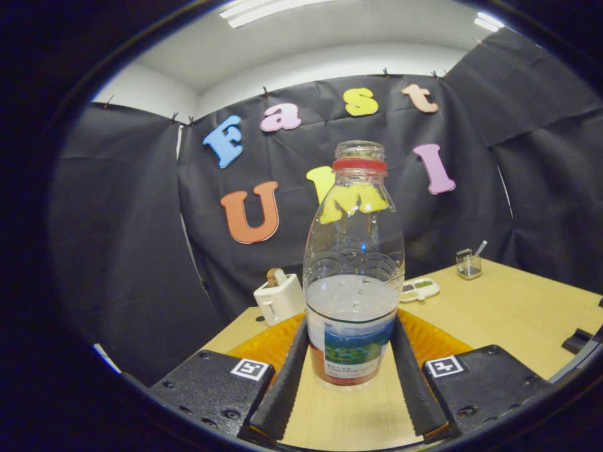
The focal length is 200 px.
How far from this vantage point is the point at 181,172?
1.032 m

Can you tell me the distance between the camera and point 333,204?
0.102 meters

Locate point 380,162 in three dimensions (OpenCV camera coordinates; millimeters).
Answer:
(41, -40, 98)

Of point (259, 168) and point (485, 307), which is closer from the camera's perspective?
point (485, 307)

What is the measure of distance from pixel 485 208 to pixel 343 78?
1.260 metres

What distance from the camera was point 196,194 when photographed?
1.022m

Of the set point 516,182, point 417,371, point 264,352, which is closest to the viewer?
point 417,371

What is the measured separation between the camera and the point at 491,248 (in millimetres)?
720

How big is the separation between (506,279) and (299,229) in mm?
924

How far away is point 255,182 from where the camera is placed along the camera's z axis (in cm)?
99.0

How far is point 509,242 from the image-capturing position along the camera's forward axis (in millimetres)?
679

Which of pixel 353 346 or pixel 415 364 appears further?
pixel 353 346

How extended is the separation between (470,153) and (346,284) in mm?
1204

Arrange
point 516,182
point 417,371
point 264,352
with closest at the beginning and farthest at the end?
1. point 417,371
2. point 264,352
3. point 516,182

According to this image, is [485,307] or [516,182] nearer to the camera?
[485,307]

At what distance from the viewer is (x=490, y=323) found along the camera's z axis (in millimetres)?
271

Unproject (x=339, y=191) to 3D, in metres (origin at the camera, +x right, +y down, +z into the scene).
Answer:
(0.019, -0.021, 0.103)

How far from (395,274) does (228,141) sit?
122.5 cm

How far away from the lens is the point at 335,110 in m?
0.942

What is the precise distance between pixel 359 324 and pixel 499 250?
1.218 m

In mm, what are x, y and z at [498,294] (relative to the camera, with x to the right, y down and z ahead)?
(596, 256, 363)

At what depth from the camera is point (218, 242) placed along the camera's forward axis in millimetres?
984

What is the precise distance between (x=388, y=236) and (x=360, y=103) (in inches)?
46.97
